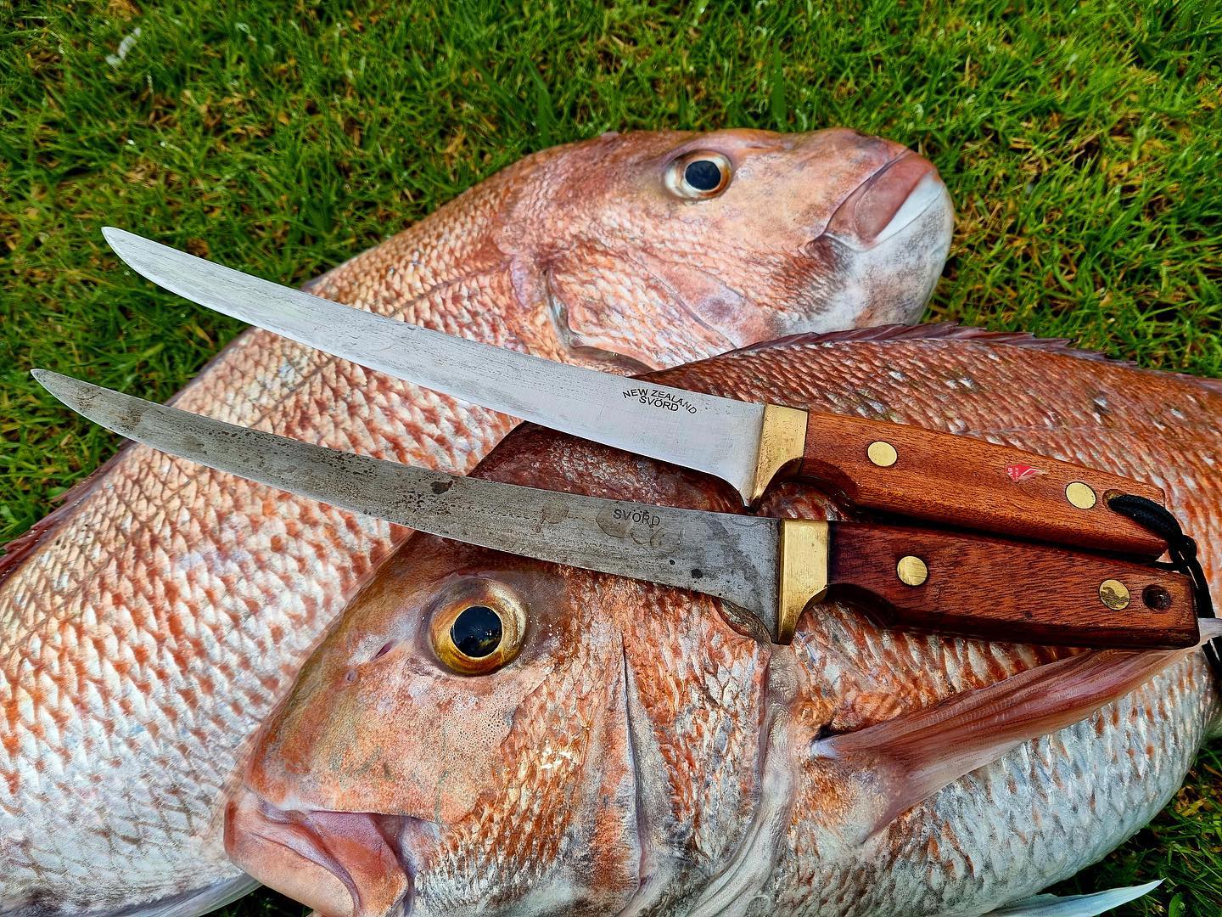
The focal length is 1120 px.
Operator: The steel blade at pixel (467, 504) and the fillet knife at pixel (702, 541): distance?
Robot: 0.072 meters
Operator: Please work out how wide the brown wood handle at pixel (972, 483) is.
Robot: 0.027 meters
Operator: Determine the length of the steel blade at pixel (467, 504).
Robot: 0.228 meters
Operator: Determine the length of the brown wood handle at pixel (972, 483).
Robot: 0.115 meters
